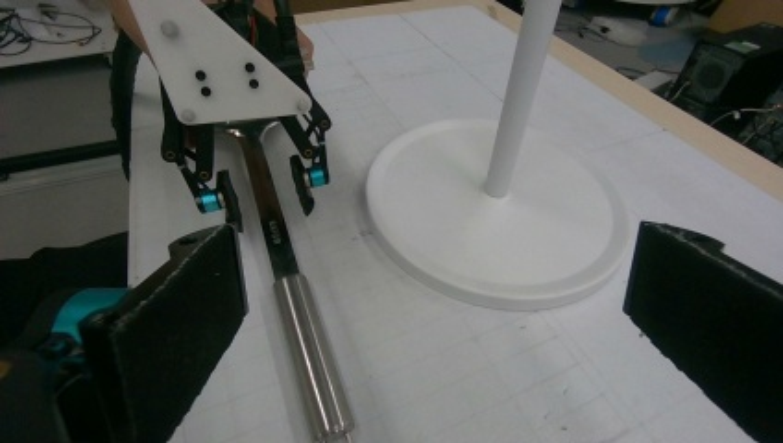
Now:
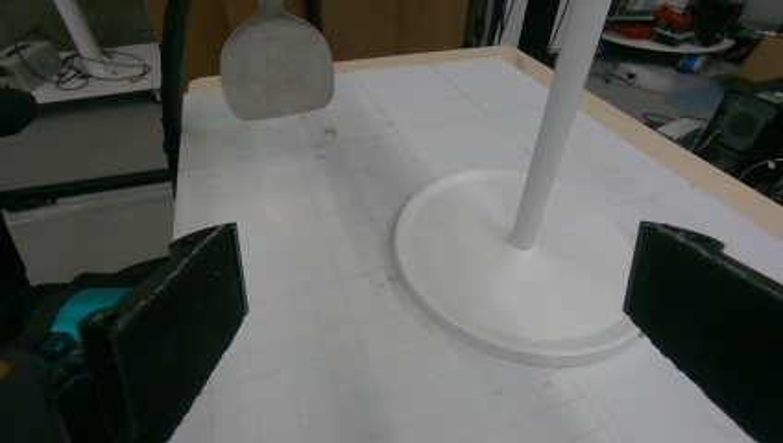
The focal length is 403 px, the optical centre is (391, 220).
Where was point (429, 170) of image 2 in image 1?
[400, 122]
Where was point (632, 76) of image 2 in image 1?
[605, 30]
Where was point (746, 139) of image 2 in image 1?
[714, 90]
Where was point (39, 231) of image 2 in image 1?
out of view
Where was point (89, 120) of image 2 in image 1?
[37, 89]
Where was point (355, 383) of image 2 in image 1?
[329, 337]
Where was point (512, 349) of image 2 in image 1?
[487, 296]
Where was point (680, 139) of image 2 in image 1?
[654, 90]
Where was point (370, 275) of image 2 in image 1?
[341, 230]
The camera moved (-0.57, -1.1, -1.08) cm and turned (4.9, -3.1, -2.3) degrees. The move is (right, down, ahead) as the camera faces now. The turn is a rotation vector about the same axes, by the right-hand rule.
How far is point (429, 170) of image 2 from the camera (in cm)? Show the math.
In image 1: (400, 122)
Lens distortion: small
Without the rotation = (400, 122) rotated by (-4.9, 3.1, 2.3) degrees = (425, 158)
Parallax in y = 158 - 170 = -12 px
Pixels from centre = 158 - 220 = -62 px
Depth = (focal length · move down - pixels from centre · move ahead) / parallax = (403 · (-1.1) - (-62) · (-1.08)) / (-12) = (-443.3 - 66.96) / (-12) = -510.26 / (-12) = 42.5 cm
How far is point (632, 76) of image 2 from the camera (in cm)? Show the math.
In image 1: (605, 30)
Lens distortion: small
Without the rotation = (605, 30) rotated by (-4.9, 3.1, 2.3) degrees = (632, 74)
Parallax in y = 74 - 76 = -2 px, too small to triangulate
Estimated depth ≈ 229.7 cm
